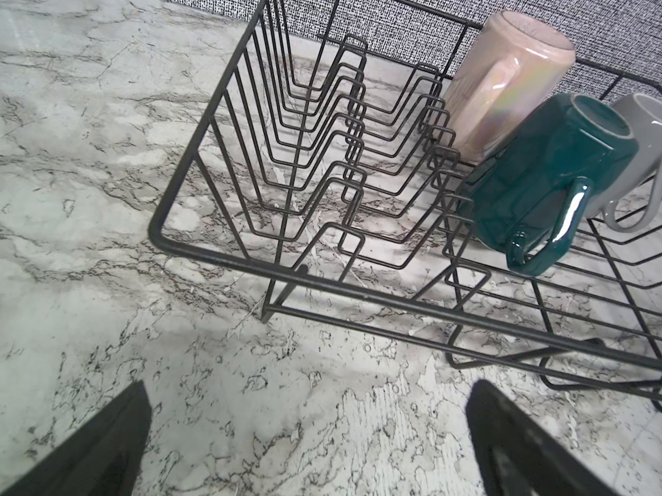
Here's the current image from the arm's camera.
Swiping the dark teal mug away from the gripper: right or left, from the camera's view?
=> right
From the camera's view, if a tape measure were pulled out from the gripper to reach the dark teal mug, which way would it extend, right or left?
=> right
